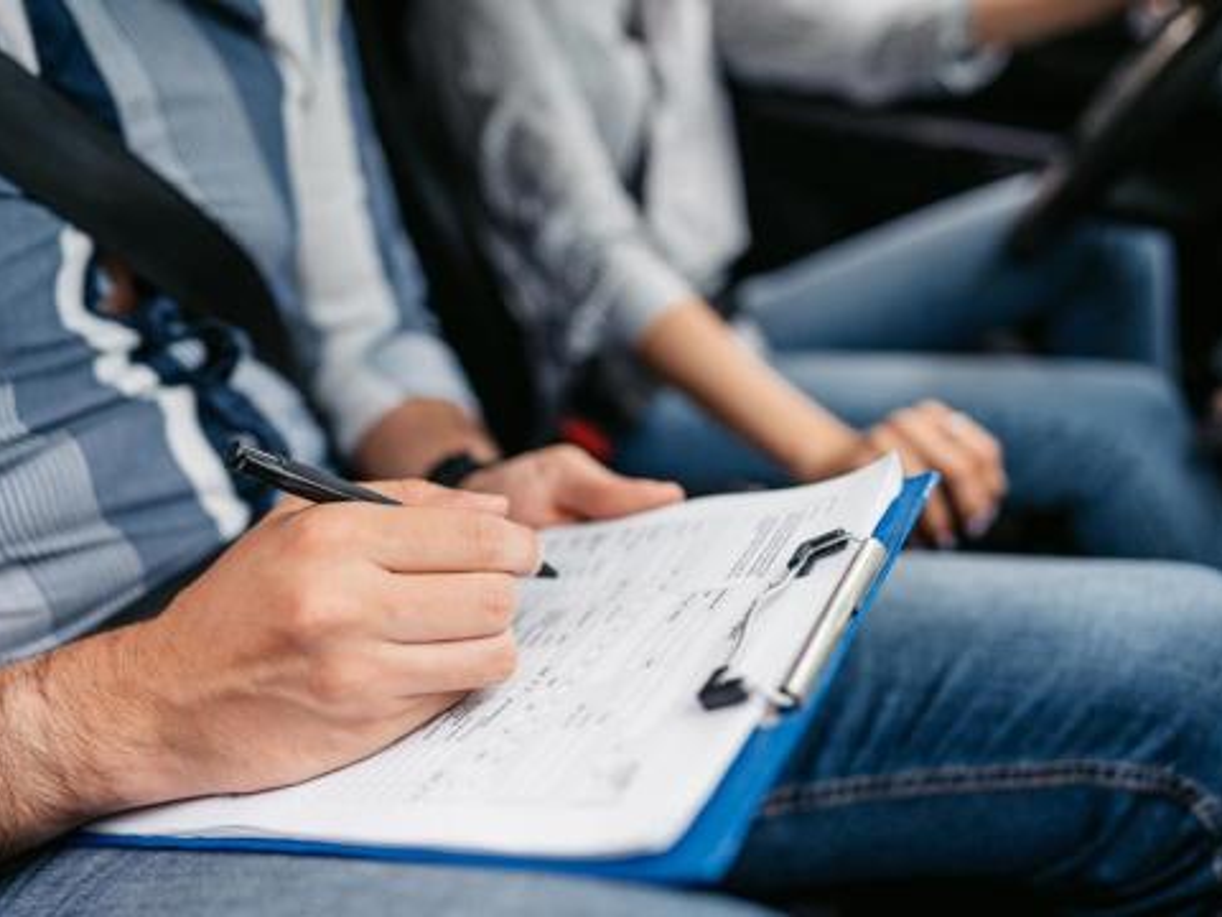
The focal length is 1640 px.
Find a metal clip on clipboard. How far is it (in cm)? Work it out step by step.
Position in the image: (818, 632)
Endpoints: (716, 709), (874, 538)
Size in the image = √((874 - 716)² + (709 - 538)²) = 233 px
Physical size ≈ 8.2 cm
Distance = focal length · physical size / size in the image = 1640 · 8.2 / 233 = 57.7 cm
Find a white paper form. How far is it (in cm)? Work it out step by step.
Position in the image: (589, 694)
Endpoints: (100, 831), (894, 495)
Size in the image = √((894 - 100)² + (831 - 495)²) = 862 px
Physical size ≈ 32.5 cm
Distance = focal length · physical size / size in the image = 1640 · 32.5 / 862 = 61.8 cm
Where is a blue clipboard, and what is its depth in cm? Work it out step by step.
Position in the image: (709, 826)
Endpoints: (75, 841), (930, 490)
Size in the image = √((930 - 75)² + (841 - 490)²) = 924 px
Physical size ≈ 30.5 cm
Distance = focal length · physical size / size in the image = 1640 · 30.5 / 924 = 54.1 cm
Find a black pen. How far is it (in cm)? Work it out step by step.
Position in the image: (314, 482)
Endpoints: (227, 457), (558, 574)
Size in the image = √((558 - 227)² + (574 - 457)²) = 351 px
Physical size ≈ 13.7 cm
Distance = focal length · physical size / size in the image = 1640 · 13.7 / 351 = 64.0 cm
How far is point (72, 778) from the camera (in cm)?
63.2
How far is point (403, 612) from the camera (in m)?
0.603
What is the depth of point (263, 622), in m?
0.598
